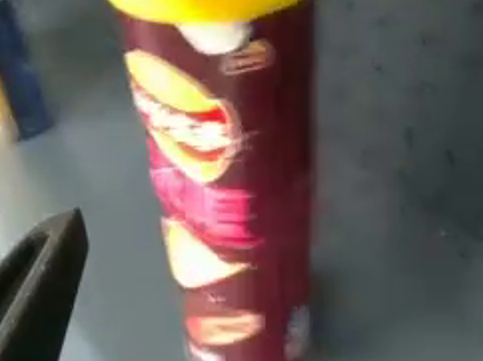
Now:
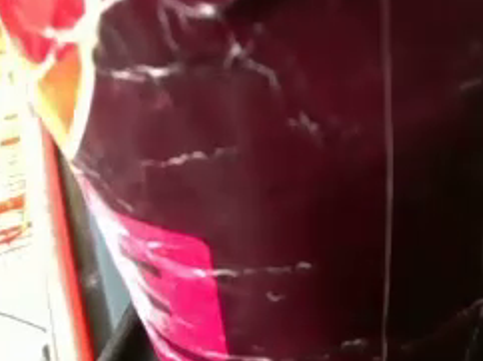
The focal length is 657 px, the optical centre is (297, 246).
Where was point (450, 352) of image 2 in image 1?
on the gripper
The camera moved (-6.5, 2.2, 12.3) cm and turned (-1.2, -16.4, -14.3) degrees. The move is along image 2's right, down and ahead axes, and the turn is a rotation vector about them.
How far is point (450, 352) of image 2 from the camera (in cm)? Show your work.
Match in image 1: it moves with the camera, so can't triangulate
Depth by eye ≈ 6.7 cm
